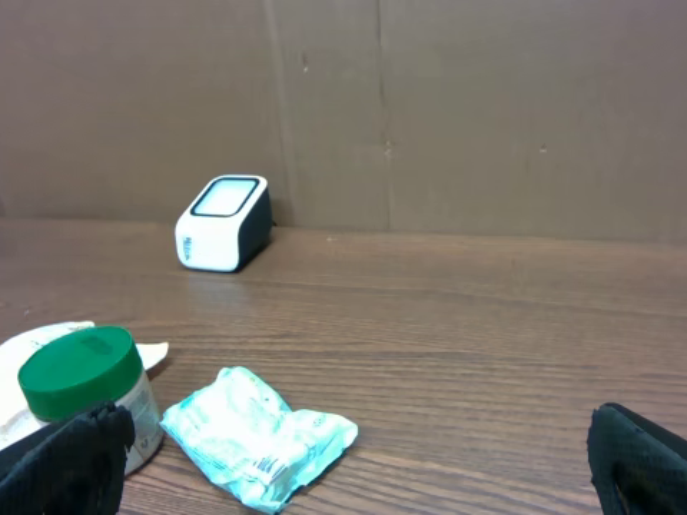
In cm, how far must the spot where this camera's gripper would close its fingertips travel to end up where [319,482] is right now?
23.1

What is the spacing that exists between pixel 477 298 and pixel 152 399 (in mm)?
314

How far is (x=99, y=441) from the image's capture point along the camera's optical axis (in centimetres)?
8.4

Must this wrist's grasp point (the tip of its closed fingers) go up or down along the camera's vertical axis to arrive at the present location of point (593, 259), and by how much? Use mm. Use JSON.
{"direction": "up", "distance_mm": 32}

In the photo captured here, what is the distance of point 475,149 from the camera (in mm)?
570

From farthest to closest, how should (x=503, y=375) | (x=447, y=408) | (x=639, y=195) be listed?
(x=639, y=195), (x=503, y=375), (x=447, y=408)

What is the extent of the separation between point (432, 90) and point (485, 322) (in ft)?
0.96

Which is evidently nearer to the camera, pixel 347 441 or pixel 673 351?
pixel 347 441

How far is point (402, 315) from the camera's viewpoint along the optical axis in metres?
0.46

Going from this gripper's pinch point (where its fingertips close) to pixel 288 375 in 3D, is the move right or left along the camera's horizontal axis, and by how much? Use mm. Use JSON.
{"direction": "left", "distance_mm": 51}

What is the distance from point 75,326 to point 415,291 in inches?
13.07

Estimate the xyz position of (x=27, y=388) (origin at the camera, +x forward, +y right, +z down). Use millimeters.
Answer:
(279, -184, 77)

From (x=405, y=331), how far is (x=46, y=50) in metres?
0.69

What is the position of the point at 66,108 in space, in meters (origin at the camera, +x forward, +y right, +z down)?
(0.753, -0.438, -0.237)

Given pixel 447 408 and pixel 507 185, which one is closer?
pixel 447 408

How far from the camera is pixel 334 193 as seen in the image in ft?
2.16

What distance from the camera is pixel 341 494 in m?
0.29

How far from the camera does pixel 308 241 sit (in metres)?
0.65

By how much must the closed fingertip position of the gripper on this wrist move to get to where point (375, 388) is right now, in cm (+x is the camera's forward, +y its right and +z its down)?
(27.4, 2.1, 7.0)

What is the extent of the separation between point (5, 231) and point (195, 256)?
447 millimetres

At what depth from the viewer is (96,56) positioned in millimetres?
691

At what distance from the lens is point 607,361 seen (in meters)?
0.37

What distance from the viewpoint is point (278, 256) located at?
0.61m

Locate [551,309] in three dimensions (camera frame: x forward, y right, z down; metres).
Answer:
(0.444, 0.204, 0.051)

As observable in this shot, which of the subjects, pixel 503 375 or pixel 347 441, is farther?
pixel 503 375

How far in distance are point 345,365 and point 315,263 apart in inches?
8.02

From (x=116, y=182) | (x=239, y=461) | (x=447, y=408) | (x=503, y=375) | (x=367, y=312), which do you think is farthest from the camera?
(x=116, y=182)
